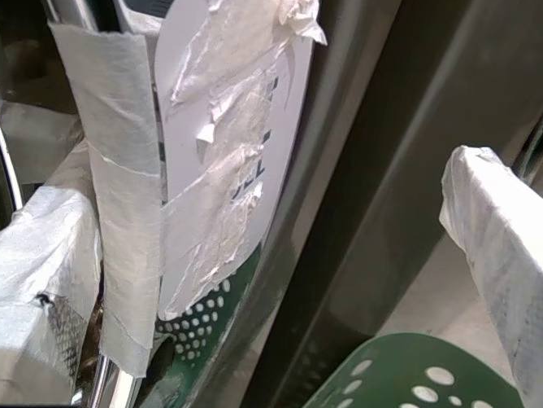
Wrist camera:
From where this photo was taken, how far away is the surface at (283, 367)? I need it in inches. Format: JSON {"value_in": 16.0}
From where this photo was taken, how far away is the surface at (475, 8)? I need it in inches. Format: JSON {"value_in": 8.5}
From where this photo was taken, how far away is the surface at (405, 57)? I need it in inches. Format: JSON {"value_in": 9.0}
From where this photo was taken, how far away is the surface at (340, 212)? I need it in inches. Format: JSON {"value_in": 11.7}
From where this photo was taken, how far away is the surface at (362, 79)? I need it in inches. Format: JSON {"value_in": 9.2}
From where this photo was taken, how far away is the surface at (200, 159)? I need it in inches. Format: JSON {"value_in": 4.6}
